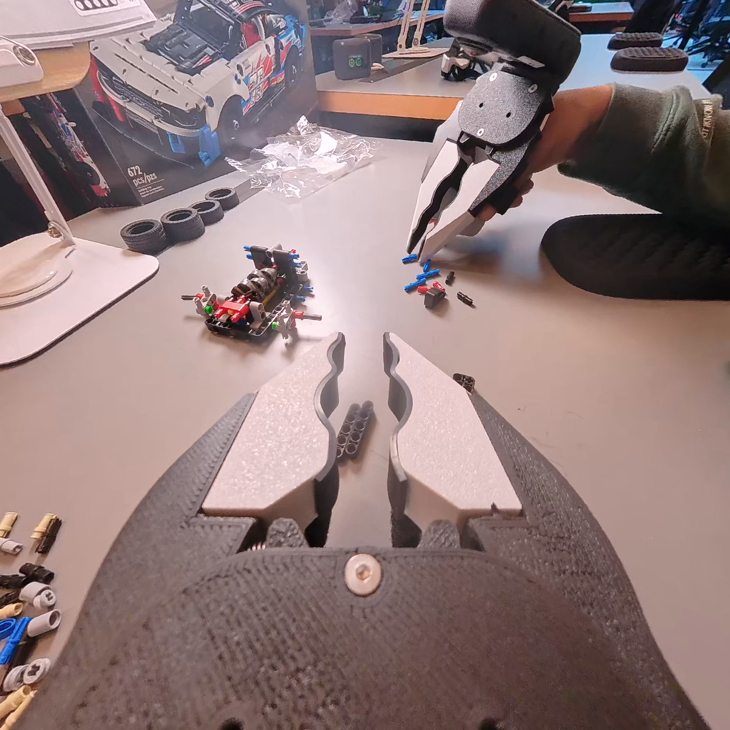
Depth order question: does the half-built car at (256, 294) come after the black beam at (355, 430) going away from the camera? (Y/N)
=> Y.
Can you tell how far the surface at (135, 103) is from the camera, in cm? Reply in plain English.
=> The surface at (135, 103) lies at roughly 38.9 centimeters from the camera.
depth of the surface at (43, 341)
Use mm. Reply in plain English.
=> From where the picture was taken, the surface at (43, 341) is about 260 millimeters away.
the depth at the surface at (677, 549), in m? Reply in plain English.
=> The distance from the camera to the surface at (677, 549) is 0.151 meters.
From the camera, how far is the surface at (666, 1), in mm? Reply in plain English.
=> The depth of the surface at (666, 1) is 2048 millimeters.
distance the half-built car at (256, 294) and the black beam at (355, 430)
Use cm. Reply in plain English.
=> Measured in 3D, the distance from the half-built car at (256, 294) to the black beam at (355, 430) is 14.9 centimeters.
